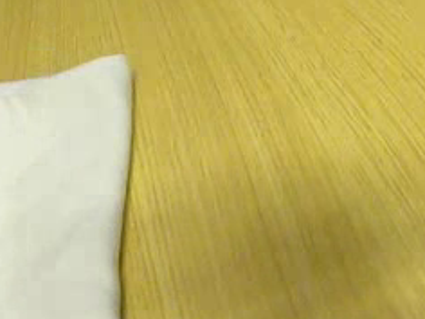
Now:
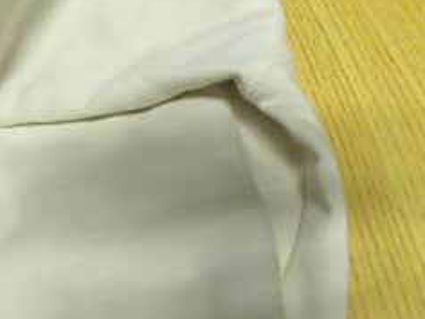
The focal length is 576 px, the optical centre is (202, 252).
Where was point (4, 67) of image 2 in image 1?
out of view
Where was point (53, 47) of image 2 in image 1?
out of view
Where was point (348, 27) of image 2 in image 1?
out of view
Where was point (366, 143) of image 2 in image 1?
out of view
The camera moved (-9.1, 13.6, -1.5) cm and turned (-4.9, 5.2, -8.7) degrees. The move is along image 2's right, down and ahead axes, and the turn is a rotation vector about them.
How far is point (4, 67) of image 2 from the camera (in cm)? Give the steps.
In image 1: out of view, so can't triangulate
Estimated depth ~ 23.6 cm
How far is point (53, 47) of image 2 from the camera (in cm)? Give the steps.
In image 1: out of view, so can't triangulate
Estimated depth ~ 24.7 cm
